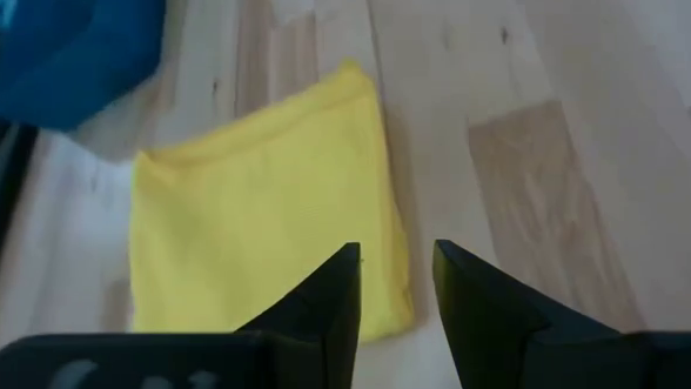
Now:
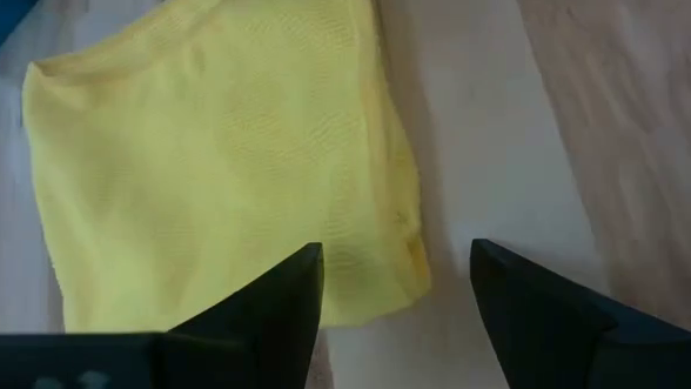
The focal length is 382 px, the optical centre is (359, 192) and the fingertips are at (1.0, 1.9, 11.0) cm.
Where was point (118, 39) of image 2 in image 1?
[204, 139]
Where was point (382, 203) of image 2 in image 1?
[388, 266]
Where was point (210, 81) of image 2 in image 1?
[273, 176]
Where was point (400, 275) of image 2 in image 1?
[396, 306]
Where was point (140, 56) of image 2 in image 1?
[219, 154]
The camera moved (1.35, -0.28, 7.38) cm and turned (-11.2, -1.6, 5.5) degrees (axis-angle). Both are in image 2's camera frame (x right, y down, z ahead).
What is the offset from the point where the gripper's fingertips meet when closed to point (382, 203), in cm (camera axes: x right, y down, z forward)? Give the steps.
In image 1: (388, 266)
Lens distortion: small
With the camera's turn undone = (388, 266) rotated by (11.2, 1.6, -5.5) degrees = (401, 187)
Shift in x = 401 − 382 = 19 px
Pixels from centre = 401 − 359 = 42 px
Depth = (focal length × move right − pixels from centre × move ahead) ÷ shift = (382 × 1.35 − 42 × 7.38) ÷ 19 = (515.7 − 309.96) ÷ 19 = 205.74 ÷ 19 = 10.8 cm
Right of the camera = (x − centre x) × depth ÷ focal length = (382 − 359) × 10.8 ÷ 382 = 0.7 cm
Down from the camera = (y − centre y) × depth ÷ focal length = (203 − 192) × 10.8 ÷ 382 = 0.3 cm
From the fingertips = (right, down, depth) − fingertips = (0.7, 0.3, 10.8) − (1.0, 1.9, 11.0) = (-0.3, -1.6, -0.2) cm
Between the fingers? maybe
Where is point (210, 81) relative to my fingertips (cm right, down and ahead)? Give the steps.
In image 1: (273, 176)
Lens distortion: small
With the camera's turn undone = (273, 176) rotated by (11.2, 1.6, -5.5) degrees = (277, 108)
Shift in x = 277 − 210 = 67 px
Pixels from centre = 277 − 359 = -82 px
Depth = (focal length × move right − pixels from centre × move ahead) ÷ shift = (382 × 1.35 − (-82) × 7.38) ÷ 67 = (515.7 − (-605.16)) ÷ 67 = 1120.86 ÷ 67 = 16.7 cm
Right of the camera = (x − centre x) × depth ÷ focal length = (210 − 359) × 16.7 ÷ 382 = -6.5 cm
Down from the camera = (y − centre y) × depth ÷ focal length = (81 − 192) × 16.7 ÷ 382 = -4.9 cm
From the fingertips = (right, down, depth) − fingertips = (-6.5, -4.9, 16.7) − (1.0, 1.9, 11.0) = (-7.5, -6.8, 5.7) cm
Between the fingers? no
